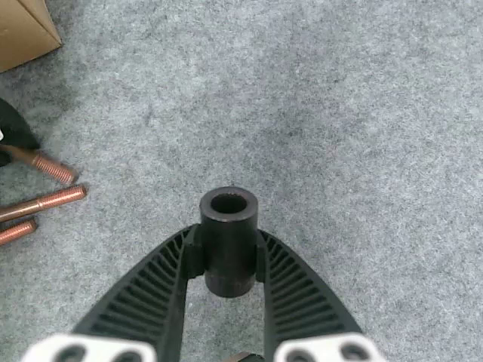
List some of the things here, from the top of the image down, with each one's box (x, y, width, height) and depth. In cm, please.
- cardboard box: [0, 0, 61, 72]; 23.6 cm
- black plastic object: [0, 98, 39, 69]; 20.6 cm
- copper threaded bolt: [0, 145, 77, 40]; 24.3 cm
- copper threaded bolt: [0, 186, 87, 36]; 24.0 cm
- black plastic object: [73, 187, 288, 175]; 8.4 cm
- copper threaded bolt: [0, 219, 37, 26]; 23.4 cm

